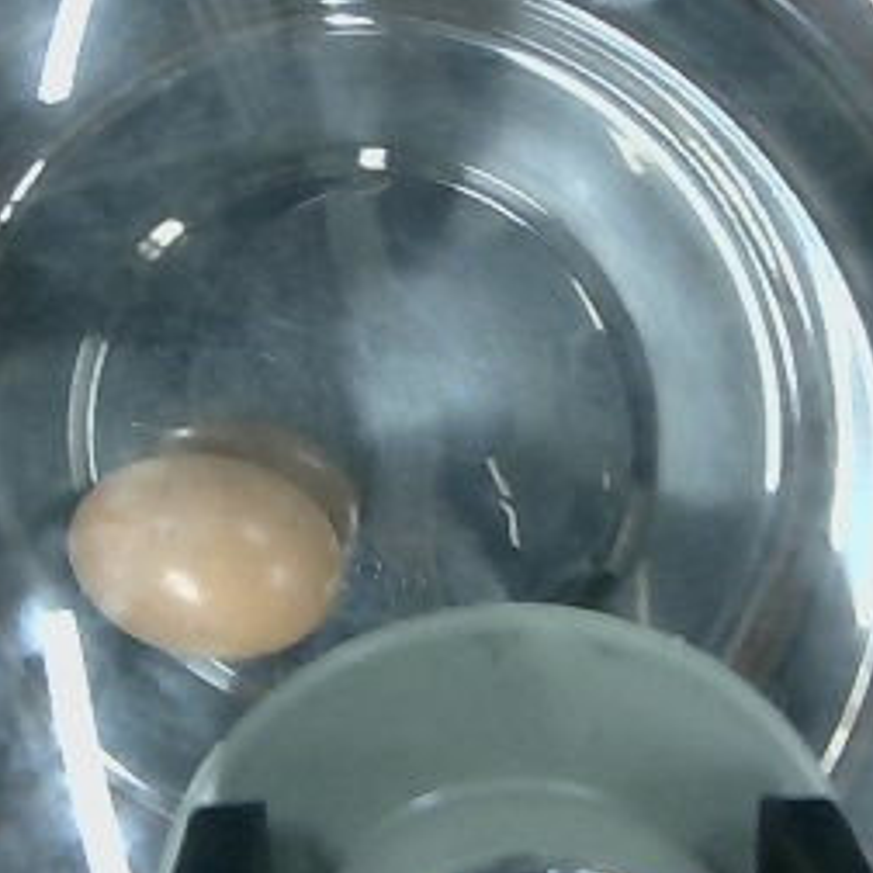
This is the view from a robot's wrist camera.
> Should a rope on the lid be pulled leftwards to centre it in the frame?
Yes
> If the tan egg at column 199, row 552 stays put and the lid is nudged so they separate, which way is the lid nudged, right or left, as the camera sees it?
Right
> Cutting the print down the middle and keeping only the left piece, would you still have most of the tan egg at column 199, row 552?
Yes
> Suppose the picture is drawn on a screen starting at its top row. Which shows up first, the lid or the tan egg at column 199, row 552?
The lid
